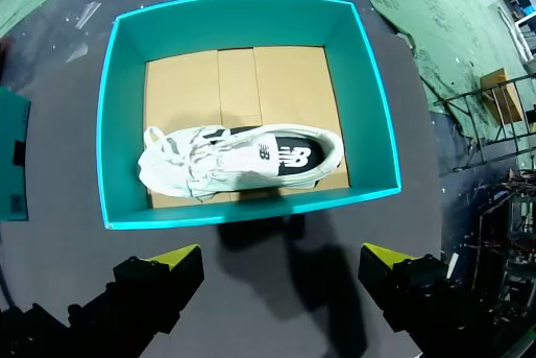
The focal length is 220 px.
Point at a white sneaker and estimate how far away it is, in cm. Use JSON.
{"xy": [198, 163], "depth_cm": 26.1}
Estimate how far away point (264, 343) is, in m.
0.342
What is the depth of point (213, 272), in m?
0.338
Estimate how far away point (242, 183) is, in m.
0.268
